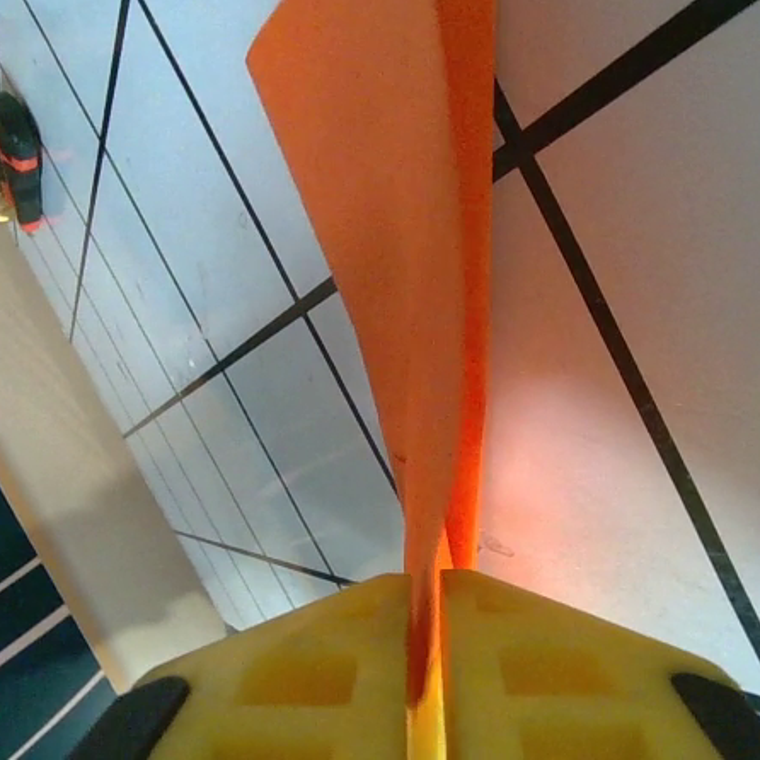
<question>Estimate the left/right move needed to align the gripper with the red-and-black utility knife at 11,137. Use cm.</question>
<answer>Should be 20.4 centimetres to the left.</answer>
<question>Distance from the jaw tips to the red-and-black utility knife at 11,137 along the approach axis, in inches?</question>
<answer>Around 11.1 inches to go.</answer>
